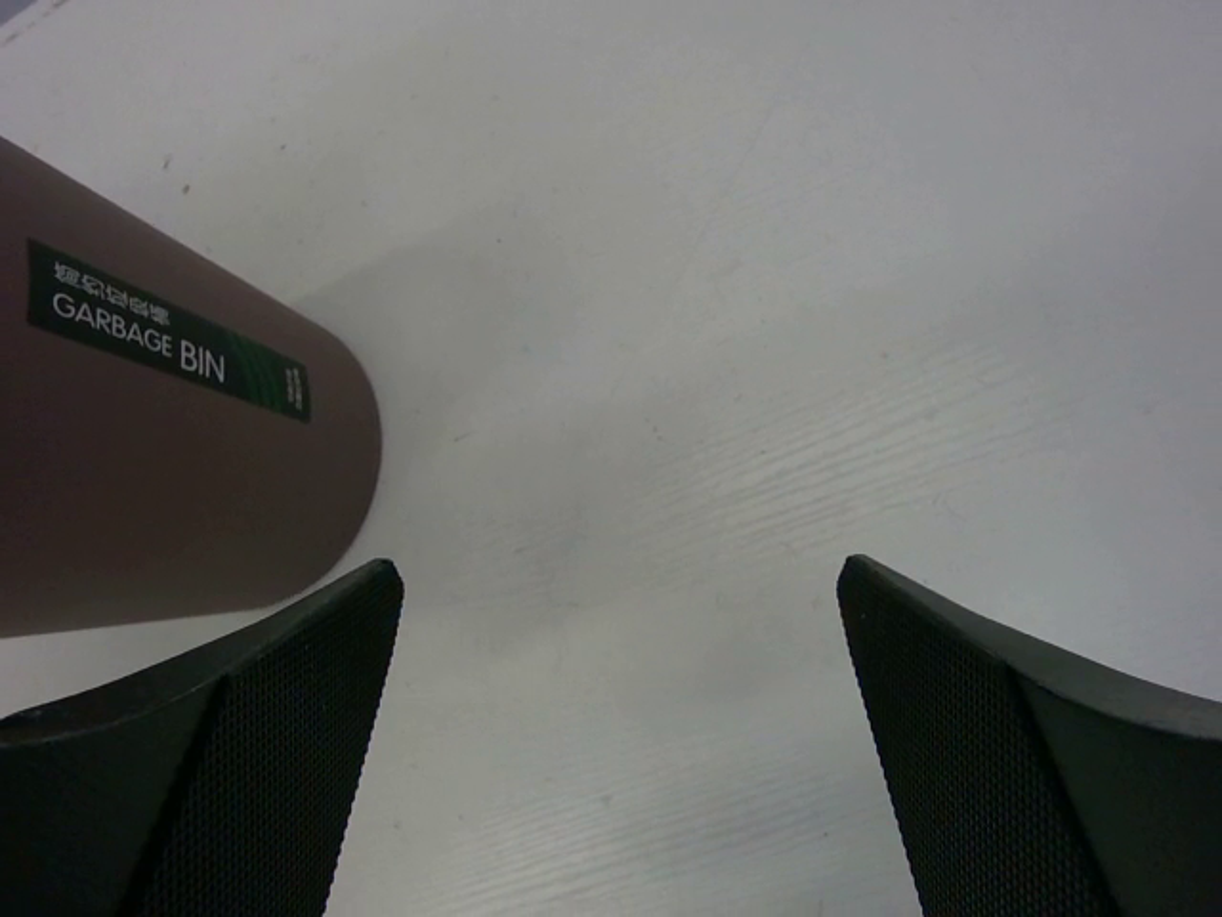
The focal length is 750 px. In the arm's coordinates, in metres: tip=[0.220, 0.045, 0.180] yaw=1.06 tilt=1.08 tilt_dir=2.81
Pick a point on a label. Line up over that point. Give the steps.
Label: pixel (83, 304)
Spot straight below the gripper: (757, 583)
Error right in the picture ≈ -0.169 m
Error up in the picture ≈ 0.078 m
Picture right, in the arm's axes = (cos(yaw), sin(yaw)) = (cos(1.06), sin(1.06)) = (0.489, 0.872)
Picture up, in the arm's axes = (-sin(yaw), cos(yaw)) = (-0.872, 0.489)
Move = error right × picture right + error up × picture up = -0.169 × (0.489, 0.872) + 0.078 × (-0.872, 0.489) = (-0.151, -0.109) m
New position = tip + move = (0.220, 0.045) + (-0.151, -0.109) = (0.069, -0.064) m
Distance to move = √((-0.151)² + (-0.109)²) = 0.186 m
Lined up before the move (within 0.02 m)? 0.186 ≥ 0.02, so no
